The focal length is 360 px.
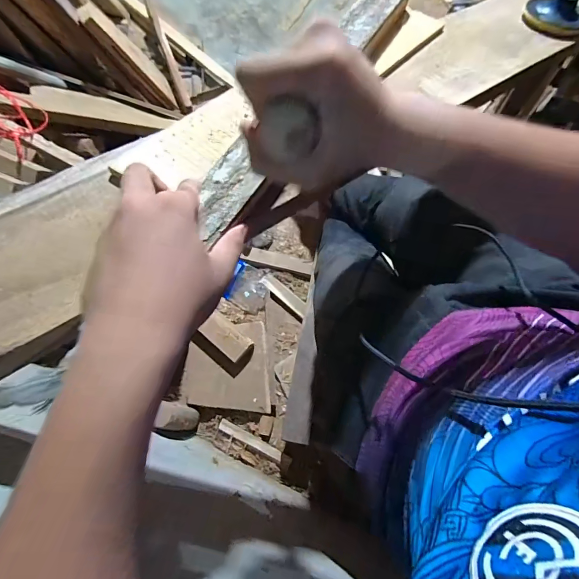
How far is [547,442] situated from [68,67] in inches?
59.20

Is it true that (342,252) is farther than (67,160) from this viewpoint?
No

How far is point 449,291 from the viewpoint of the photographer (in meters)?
0.45

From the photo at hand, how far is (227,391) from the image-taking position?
3.140ft

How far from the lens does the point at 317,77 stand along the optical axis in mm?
191

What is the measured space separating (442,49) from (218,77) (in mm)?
1139

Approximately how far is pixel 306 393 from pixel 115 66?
1171 millimetres

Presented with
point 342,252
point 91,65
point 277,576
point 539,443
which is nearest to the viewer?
point 539,443

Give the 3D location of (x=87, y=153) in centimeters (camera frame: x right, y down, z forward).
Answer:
(-62.4, -42.0, 110.0)

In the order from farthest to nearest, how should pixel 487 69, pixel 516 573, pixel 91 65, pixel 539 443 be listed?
pixel 91 65 > pixel 487 69 > pixel 539 443 > pixel 516 573

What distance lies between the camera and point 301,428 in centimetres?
85.6

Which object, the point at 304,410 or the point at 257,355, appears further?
the point at 257,355

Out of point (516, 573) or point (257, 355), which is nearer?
point (516, 573)

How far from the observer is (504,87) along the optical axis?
0.45 m

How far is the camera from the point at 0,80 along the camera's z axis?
0.97 m

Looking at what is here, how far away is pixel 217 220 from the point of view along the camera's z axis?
0.903 ft

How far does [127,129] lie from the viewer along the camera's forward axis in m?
1.11

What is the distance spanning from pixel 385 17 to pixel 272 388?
83.7 centimetres

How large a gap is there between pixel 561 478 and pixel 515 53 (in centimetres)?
52.2

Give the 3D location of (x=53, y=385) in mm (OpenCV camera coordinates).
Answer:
(-139, 57, 210)

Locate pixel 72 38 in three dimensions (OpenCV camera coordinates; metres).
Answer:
(-0.655, -0.758, 1.074)

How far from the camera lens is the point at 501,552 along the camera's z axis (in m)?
0.15

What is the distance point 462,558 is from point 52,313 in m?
0.29
